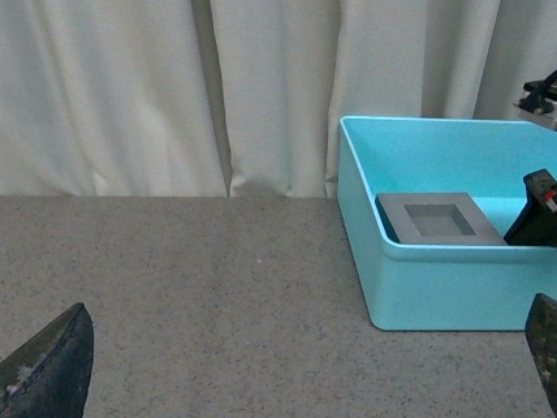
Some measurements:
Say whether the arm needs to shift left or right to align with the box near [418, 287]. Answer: right
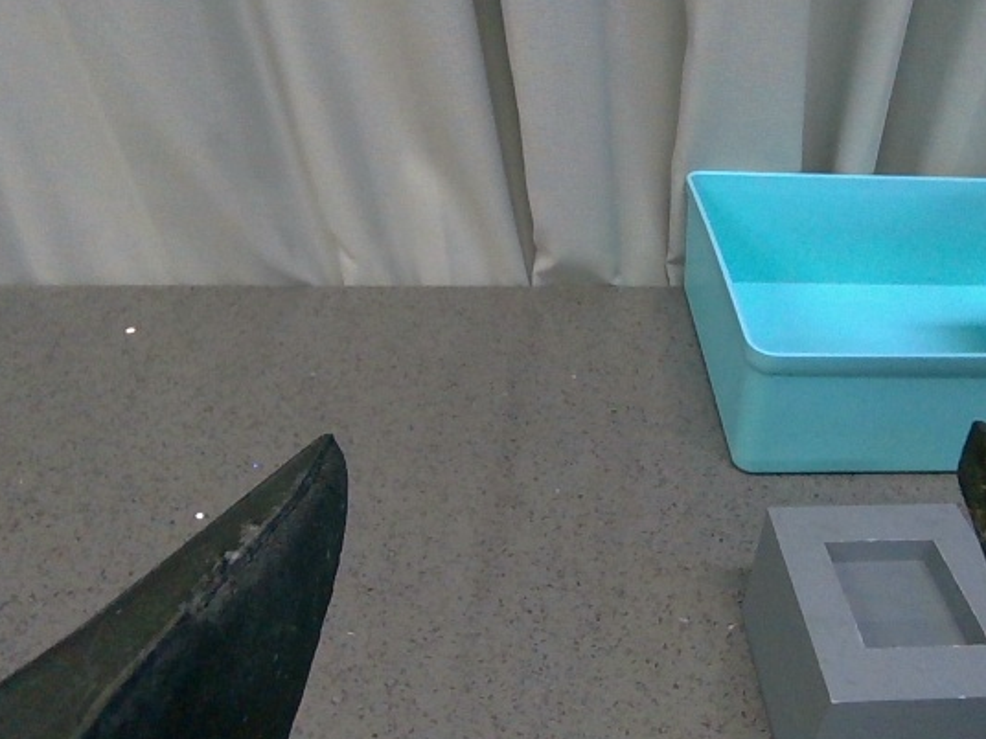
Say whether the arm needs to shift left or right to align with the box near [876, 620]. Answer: right
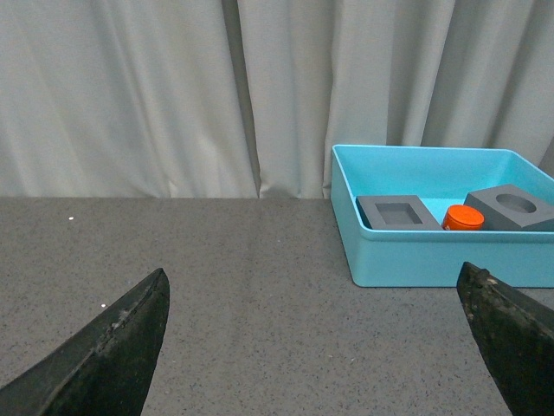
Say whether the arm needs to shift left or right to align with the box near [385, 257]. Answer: right
